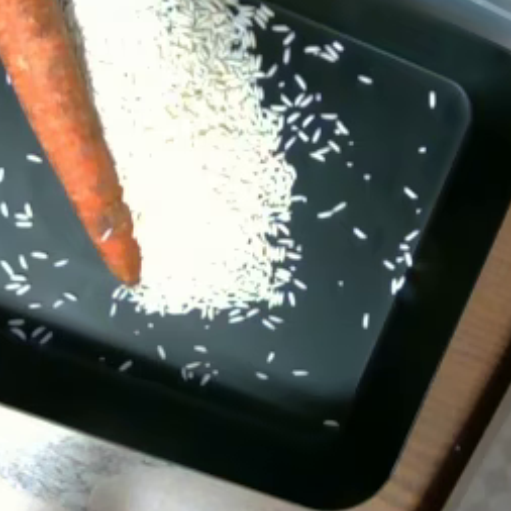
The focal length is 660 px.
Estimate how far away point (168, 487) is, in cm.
29.1
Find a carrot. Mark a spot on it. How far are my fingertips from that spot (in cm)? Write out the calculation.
Where the fingertips would meet: pixel (224, 425), depth ~ 9.5 cm
Carrot: pixel (21, 9), depth ~ 23.5 cm
Forward = object depth - fingertip depth = 23.5 - 9.5 = 14.0 cm
Right of the fingertips ~ -7.4 cm
Down from the fingertips ~ -10.0 cm
Distance = sqrt(forward**2 + right**2 + down**2) = sqrt(14.0**2 + (-7.4)**2 + (-10.0)**2) = 18.7 cm
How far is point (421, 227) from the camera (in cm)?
28.2
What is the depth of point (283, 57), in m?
0.269
